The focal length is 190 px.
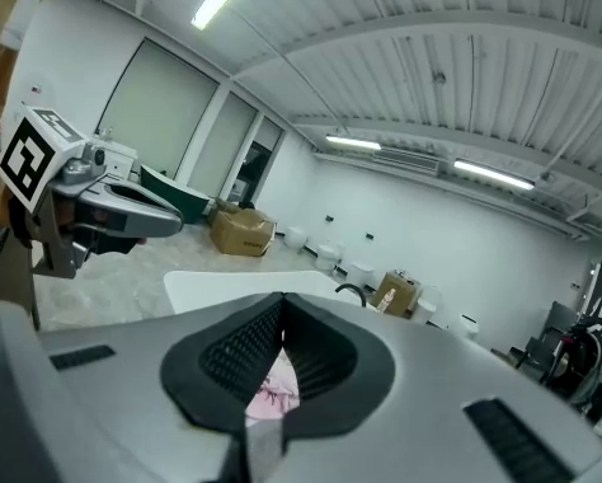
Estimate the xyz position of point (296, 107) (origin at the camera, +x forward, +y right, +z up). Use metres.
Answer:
(3.260, -0.055, 2.682)

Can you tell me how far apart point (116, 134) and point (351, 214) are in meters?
4.94

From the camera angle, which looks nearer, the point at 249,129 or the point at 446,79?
the point at 446,79

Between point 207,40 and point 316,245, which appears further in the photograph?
point 316,245

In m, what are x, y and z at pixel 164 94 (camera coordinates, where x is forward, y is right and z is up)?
(2.096, -2.257, 2.319)

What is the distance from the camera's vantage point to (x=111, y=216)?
0.422ft

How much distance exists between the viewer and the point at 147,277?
1.40 m

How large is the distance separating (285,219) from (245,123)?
104.85 inches

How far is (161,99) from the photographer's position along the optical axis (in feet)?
6.95

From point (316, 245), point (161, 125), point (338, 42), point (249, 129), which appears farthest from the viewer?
point (316, 245)

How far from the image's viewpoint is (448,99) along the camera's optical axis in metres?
1.50

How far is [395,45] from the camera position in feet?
3.69

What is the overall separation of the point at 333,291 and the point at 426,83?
7.875 feet

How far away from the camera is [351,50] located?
4.604 ft

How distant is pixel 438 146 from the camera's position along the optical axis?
2500 millimetres

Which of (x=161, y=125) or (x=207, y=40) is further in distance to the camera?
(x=161, y=125)

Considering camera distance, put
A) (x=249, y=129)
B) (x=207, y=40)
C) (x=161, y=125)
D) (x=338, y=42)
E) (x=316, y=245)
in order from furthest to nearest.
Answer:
1. (x=316, y=245)
2. (x=249, y=129)
3. (x=161, y=125)
4. (x=207, y=40)
5. (x=338, y=42)

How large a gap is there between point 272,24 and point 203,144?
242.9 centimetres

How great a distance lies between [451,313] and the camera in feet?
10.09

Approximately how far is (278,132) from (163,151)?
2625 millimetres

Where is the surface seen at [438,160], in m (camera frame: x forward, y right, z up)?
(2.673, 2.353, 1.242)

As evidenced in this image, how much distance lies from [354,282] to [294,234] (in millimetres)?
1797

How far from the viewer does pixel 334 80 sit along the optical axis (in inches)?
80.75
